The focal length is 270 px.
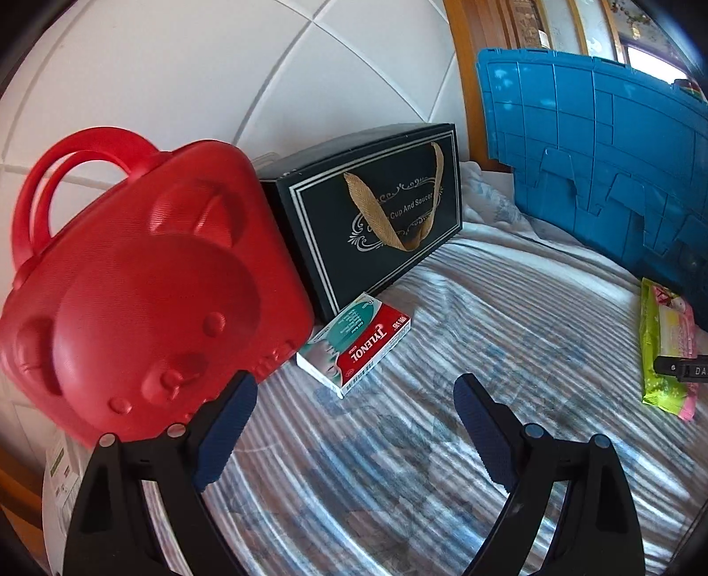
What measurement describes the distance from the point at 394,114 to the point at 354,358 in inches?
22.45

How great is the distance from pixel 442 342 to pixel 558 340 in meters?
0.134

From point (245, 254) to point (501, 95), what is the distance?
0.423 m

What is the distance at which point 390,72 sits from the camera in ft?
1.519

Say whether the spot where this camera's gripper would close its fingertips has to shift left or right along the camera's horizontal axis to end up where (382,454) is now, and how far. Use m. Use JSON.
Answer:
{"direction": "right", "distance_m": 0.025}

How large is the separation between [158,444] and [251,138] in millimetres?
450

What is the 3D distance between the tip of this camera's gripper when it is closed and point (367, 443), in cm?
11.7

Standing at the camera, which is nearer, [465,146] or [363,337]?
[363,337]

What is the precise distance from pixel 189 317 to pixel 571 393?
1.083 feet

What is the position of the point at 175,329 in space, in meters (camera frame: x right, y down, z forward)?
(-0.122, 0.020, 0.160)

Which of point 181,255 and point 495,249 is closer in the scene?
point 181,255

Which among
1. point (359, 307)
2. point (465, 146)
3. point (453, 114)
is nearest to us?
point (359, 307)

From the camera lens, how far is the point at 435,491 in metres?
0.164

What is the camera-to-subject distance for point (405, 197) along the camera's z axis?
302 millimetres

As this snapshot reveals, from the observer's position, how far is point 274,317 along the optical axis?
0.236 m

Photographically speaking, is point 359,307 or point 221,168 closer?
point 221,168

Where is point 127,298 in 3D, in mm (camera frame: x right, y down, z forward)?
(-144, -1, 131)

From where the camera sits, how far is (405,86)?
1.669ft

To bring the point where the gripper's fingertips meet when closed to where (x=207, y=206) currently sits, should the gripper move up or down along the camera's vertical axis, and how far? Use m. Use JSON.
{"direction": "up", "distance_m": 0.097}

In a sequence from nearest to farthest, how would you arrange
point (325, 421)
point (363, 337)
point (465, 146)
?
point (325, 421), point (363, 337), point (465, 146)

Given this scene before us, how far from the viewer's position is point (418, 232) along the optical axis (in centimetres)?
34.1

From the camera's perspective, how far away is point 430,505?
0.156 metres

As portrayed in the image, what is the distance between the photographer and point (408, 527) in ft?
0.481

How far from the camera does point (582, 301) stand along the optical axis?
252 mm

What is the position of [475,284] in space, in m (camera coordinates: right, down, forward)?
(0.156, -0.019, 0.319)

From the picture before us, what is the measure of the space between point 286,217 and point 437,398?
20.9 cm

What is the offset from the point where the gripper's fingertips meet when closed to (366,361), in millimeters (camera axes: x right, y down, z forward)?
(14, 23, 122)
